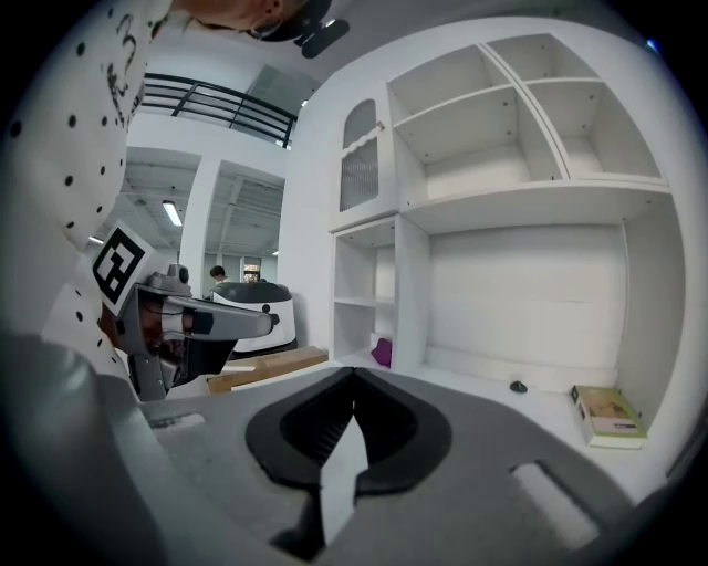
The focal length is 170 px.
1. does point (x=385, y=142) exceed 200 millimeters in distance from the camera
yes
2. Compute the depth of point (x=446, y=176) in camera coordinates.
In this image, the depth of point (x=446, y=176) is roughly 532 millimeters.
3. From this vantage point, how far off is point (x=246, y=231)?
The distance between the lens and point (x=246, y=231) is 3783 millimeters.
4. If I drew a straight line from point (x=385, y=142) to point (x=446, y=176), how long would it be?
Point (x=385, y=142) and point (x=446, y=176) sit about 277 millimeters from each other.
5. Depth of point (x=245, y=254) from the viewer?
Looking through the camera, point (x=245, y=254) is about 5164 millimeters away.
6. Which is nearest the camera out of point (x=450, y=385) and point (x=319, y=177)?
When point (x=450, y=385) and point (x=319, y=177) are compared by distance to the camera, the closer is point (x=450, y=385).
